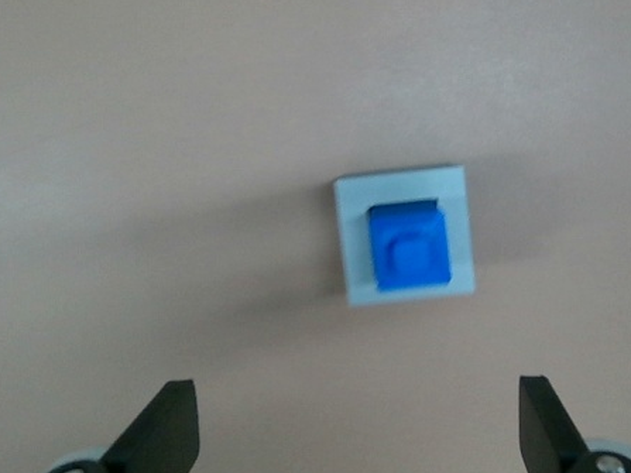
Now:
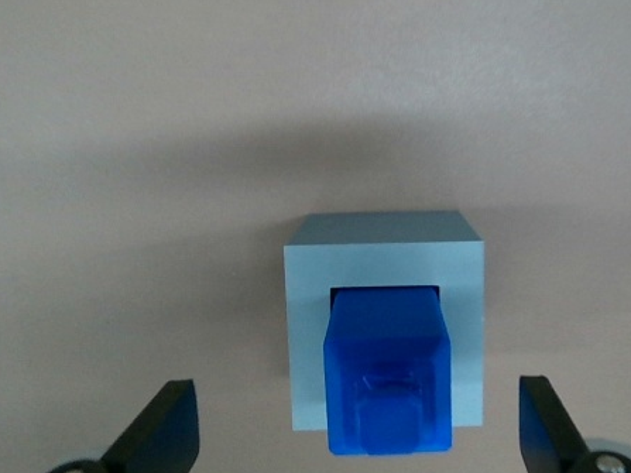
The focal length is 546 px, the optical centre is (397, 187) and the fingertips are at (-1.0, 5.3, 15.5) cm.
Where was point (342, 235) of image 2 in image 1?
[371, 176]
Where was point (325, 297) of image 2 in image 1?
[364, 214]
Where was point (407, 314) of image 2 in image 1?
[417, 210]
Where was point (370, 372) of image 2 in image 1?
[397, 236]
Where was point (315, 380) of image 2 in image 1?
[363, 270]
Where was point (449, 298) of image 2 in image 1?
[443, 205]
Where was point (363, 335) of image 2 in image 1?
[392, 218]
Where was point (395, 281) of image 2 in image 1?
[409, 198]
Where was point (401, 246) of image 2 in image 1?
[411, 175]
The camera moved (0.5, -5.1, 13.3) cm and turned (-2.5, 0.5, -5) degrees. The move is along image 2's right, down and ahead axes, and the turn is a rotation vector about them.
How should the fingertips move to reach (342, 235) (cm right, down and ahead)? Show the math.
Match in image 1: (371, 176)
Lens distortion: small
Corrected for the turn = (371, 176) rotated by (2.5, -0.5, 5) degrees = (368, 150)
Shift in y = 150 - 235 = -85 px
Pixels from centre = 150 - 187 = -37 px
Depth = (focal length * move down - pixels from centre * move ahead) / shift = (546 * (-5.1) - (-37) * 13.3) / (-85) = (-2784.6 - (-492.1)) / (-85) = -2292.5 / (-85) = 27.0 cm
Right of the camera = (x - centre x) * depth / focal length = (342 - 397) * 27.0 / 546 = -2.7 cm
Down from the camera = (y - centre y) * depth / focal length = (235 - 187) * 27.0 / 546 = 2.4 cm
Offset = (right, down, depth) - fingertips = (-2.7, 2.4, 27.0) - (-1.0, 5.3, 15.5) = (-1.7, -2.9, 11.5) cm
Is that point where the fingertips would close? no
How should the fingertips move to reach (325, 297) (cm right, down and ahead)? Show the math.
Match in image 1: (364, 214)
Lens distortion: small
Corrected for the turn = (364, 214) rotated by (2.5, -0.5, 5) degrees = (358, 187)
Shift in y = 187 - 297 = -110 px
Pixels from centre = 187 - 187 = 0 px
Depth = (focal length * move down - pixels from centre * move ahead) / shift = (546 * (-5.1) - 0 * 13.3) / (-110) = (-2784.6 - 0) / (-110) = -2784.6 / (-110) = 25.3 cm
Right of the camera = (x - centre x) * depth / focal length = (325 - 397) * 25.3 / 546 = -3.3 cm
Down from the camera = (y - centre y) * depth / focal length = (297 - 187) * 25.3 / 546 = 5.1 cm
Offset = (right, down, depth) - fingertips = (-3.3, 5.1, 25.3) - (-1.0, 5.3, 15.5) = (-2.3, -0.2, 9.8) cm
Is that point where the fingertips would close? no
